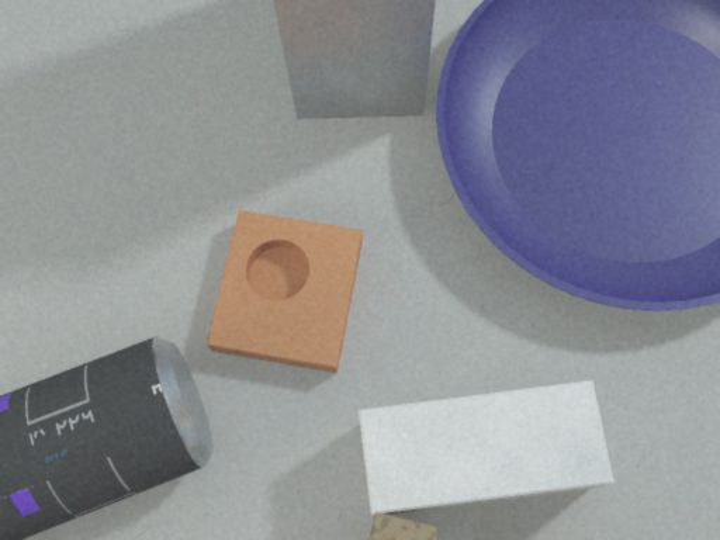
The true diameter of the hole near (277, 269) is 1 inch.
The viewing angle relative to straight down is 18 degrees.
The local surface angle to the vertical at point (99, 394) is 74 degrees.
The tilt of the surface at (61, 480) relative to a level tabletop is 37 degrees.
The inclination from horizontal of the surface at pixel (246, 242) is 1 degree.
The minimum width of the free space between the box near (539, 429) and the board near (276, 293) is 1 inch.
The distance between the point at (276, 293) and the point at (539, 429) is 5 inches.
